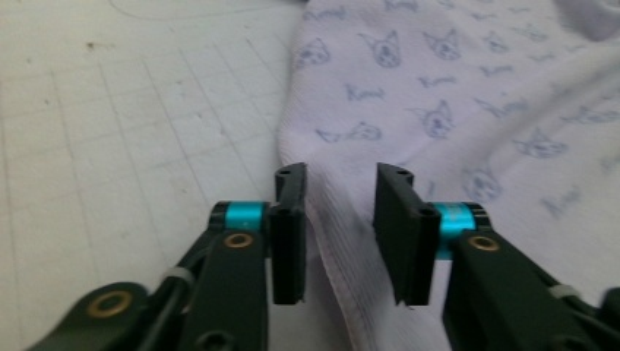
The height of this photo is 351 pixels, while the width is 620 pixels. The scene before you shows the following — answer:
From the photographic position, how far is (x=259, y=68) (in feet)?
0.575

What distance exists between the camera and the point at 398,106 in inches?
6.81

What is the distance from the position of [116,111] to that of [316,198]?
100 mm

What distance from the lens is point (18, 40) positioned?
156 mm

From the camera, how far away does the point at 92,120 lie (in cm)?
13.5

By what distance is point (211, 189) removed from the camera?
12.6 cm

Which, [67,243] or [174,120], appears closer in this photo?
[67,243]

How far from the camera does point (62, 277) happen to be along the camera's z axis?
0.098 meters

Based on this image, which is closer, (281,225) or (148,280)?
(281,225)

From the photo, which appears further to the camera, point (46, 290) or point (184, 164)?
point (184, 164)

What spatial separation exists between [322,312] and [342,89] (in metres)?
0.114

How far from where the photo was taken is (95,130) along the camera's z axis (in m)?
0.132

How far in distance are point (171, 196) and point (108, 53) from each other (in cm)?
9.6

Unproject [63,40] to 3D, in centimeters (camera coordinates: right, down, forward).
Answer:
(-12.6, -6.9, 16.1)

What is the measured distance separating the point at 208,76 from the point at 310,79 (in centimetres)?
5.3

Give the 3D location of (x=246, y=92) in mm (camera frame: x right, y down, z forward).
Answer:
(-33, -42, 162)

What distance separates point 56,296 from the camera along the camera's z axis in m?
0.095

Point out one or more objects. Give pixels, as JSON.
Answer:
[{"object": "lilac printed cloth", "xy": [468, 94]}]
